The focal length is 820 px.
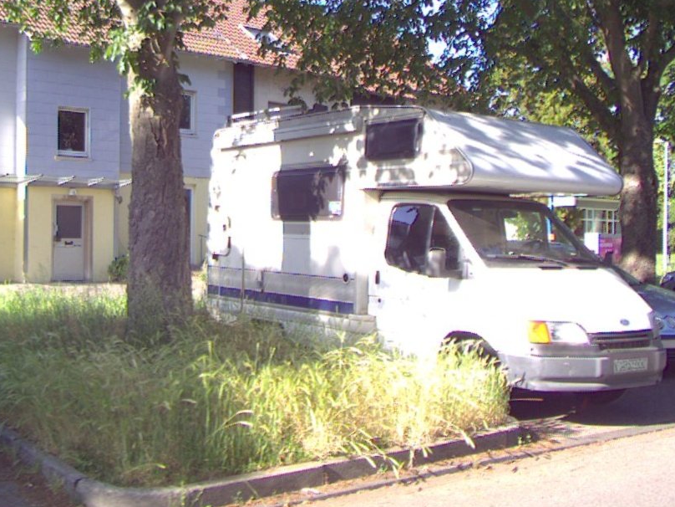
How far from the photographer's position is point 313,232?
8.82m

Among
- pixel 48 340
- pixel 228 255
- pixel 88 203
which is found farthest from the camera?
pixel 88 203

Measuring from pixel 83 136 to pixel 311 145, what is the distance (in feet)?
47.0

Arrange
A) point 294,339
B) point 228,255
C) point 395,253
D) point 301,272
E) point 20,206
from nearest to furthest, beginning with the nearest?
point 294,339 < point 395,253 < point 301,272 < point 228,255 < point 20,206

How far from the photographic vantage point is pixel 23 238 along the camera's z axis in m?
20.1

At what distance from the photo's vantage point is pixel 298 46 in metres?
11.8

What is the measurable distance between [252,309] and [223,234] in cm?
108

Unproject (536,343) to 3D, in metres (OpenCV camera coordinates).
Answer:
(1.56, 0.69, 7.13)

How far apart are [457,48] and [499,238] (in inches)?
347

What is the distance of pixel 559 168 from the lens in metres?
8.14

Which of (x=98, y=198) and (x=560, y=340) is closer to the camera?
(x=560, y=340)

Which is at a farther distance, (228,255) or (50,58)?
(50,58)

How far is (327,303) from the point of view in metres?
8.71

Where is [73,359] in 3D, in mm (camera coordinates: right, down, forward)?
(-2202, 861, 6658)

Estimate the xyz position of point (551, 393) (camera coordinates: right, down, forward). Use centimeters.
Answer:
(201, 130, 861)

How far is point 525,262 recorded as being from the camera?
7.59m

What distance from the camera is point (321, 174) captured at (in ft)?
35.3

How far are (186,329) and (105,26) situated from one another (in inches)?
108

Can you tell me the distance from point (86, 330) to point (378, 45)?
794 cm

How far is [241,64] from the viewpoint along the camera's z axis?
1017 inches

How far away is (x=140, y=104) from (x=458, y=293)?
3.31 m

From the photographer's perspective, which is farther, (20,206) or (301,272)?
(20,206)

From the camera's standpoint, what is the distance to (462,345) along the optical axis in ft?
22.5
